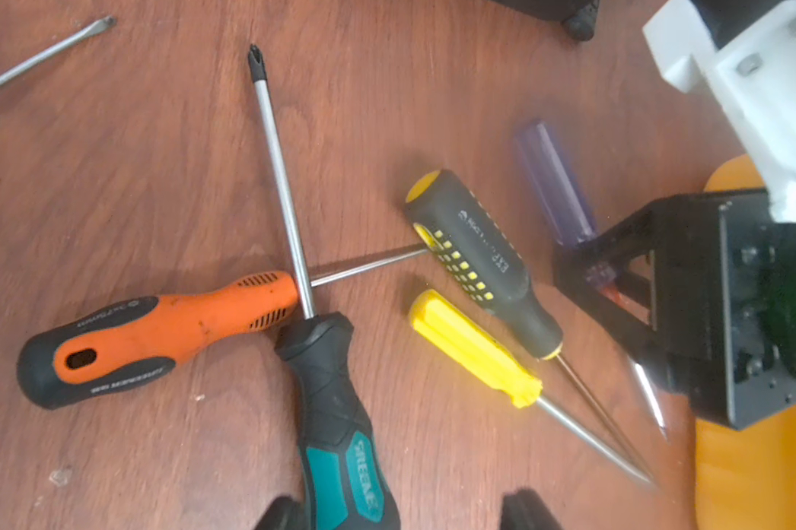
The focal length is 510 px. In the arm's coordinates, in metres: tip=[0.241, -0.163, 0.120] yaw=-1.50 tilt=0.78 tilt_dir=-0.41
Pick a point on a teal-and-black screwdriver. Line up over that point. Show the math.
Teal-and-black screwdriver: pixel (348, 484)
Going straight down, the gripper lands at: (295, 426)
Offset right in the image ≈ 0.016 m
Offset up in the image ≈ -0.016 m
Image right, in the arm's axes = (cos(yaw), sin(yaw)) = (cos(-1.50), sin(-1.50)) = (0.071, -0.997)
Image up, in the arm's axes = (-sin(yaw), cos(yaw)) = (0.997, 0.071)
Move = offset right · image right + offset up · image up = 0.016 · (0.071, -0.997) + (-0.016) · (0.997, 0.071) = (-0.015, -0.017) m
Goal = tip + move = (0.241, -0.163) + (-0.015, -0.017) = (0.226, -0.180) m
Length of the move = √((-0.015)² + (-0.017)²) = 0.023 m
Lined up before moving (within 0.02 m)? 0.023 ≥ 0.02, so no
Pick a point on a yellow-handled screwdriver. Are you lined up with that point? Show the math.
Yellow-handled screwdriver: pixel (472, 345)
Going straight down, the gripper lands at: (295, 426)
Offset right in the image ≈ 0.073 m
Offset up in the image ≈ 0.026 m
Image right, in the arm's axes = (cos(yaw), sin(yaw)) = (cos(-1.50), sin(-1.50)) = (0.071, -0.997)
Image up, in the arm's axes = (-sin(yaw), cos(yaw)) = (0.997, 0.071)
Move = offset right · image right + offset up · image up = 0.073 · (0.071, -0.997) + 0.026 · (0.997, 0.071) = (0.031, -0.071) m
Goal = tip + move = (0.241, -0.163) + (0.031, -0.071) = (0.272, -0.234) m
Length of the move = √(0.031² + (-0.071)²) = 0.077 m
Lined up (within 0.02 m)? 0.077 ≥ 0.02, so no
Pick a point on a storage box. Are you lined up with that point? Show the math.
Storage box: pixel (749, 508)
Going straight down, the gripper lands at: (295, 426)
Offset right in the image ≈ 0.209 m
Offset up in the image ≈ -0.045 m
Image right, in the arm's axes = (cos(yaw), sin(yaw)) = (cos(-1.50), sin(-1.50)) = (0.071, -0.997)
Image up, in the arm's axes = (-sin(yaw), cos(yaw)) = (0.997, 0.071)
Move = offset right · image right + offset up · image up = 0.209 · (0.071, -0.997) + (-0.045) · (0.997, 0.071) = (-0.030, -0.212) m
Goal = tip + move = (0.241, -0.163) + (-0.030, -0.212) = (0.211, -0.375) m
Length of the move = √((-0.030)² + (-0.212)²) = 0.214 m
Lined up (within 0.02 m)? 0.214 ≥ 0.02, so no
